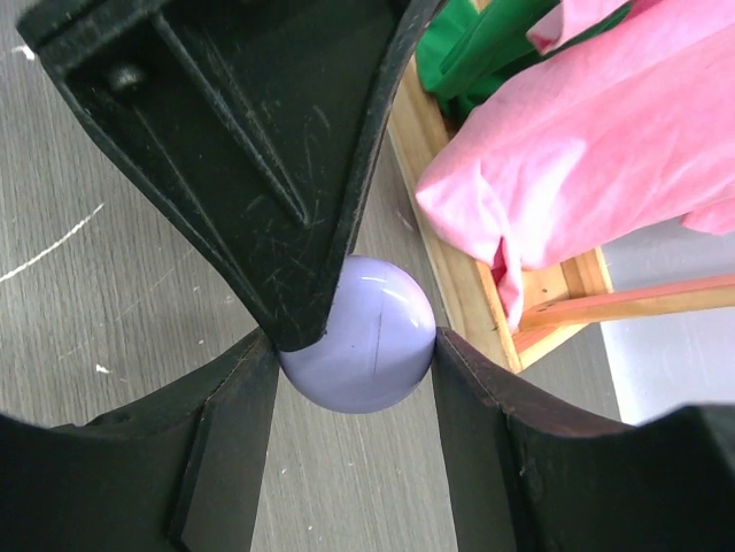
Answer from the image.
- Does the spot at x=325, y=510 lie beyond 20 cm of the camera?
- Yes.
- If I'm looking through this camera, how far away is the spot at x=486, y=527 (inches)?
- 3.3 in.
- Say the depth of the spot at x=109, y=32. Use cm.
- 7.4 cm.
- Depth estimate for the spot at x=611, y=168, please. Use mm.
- 402 mm.
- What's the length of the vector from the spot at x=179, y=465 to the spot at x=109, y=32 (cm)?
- 7.1 cm.
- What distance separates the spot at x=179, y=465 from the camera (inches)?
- 2.8 in.
